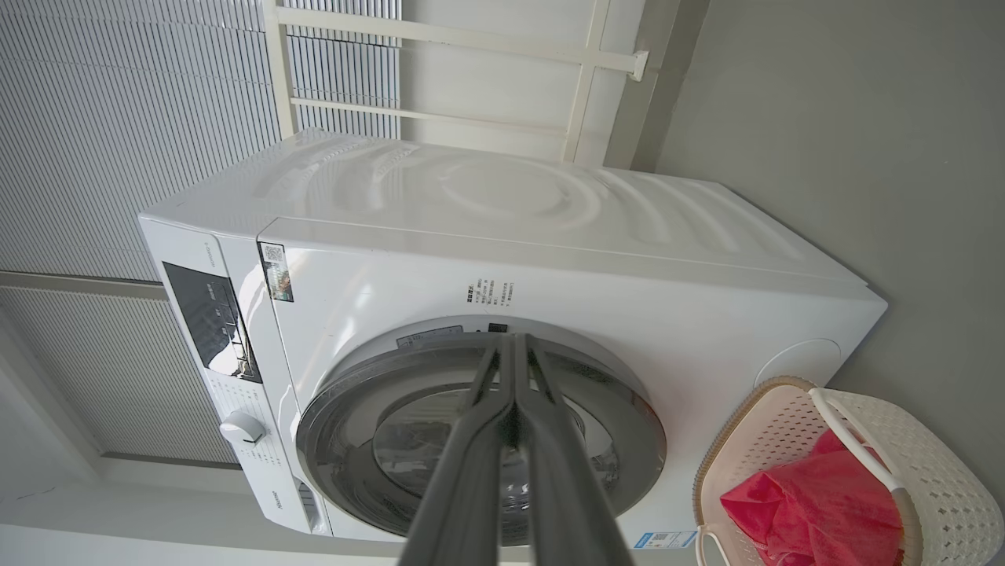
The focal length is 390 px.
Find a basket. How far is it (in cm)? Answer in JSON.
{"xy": [860, 415], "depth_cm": 33.9}
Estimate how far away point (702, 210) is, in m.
0.563
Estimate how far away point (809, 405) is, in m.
0.420
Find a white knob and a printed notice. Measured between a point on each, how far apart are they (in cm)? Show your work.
White knob: at (242, 429), depth: about 48.4 cm
Printed notice: at (490, 292), depth: about 38.5 cm
Gap across the image: about 36.1 cm
Depth gap = 48.4 - 38.5 = 9.9 cm
Total distance = sqrt(gap across the image^2 + depth gap^2) = sqrt(36.1^2 + 9.9^2) = 37.4 cm
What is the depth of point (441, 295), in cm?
38.7
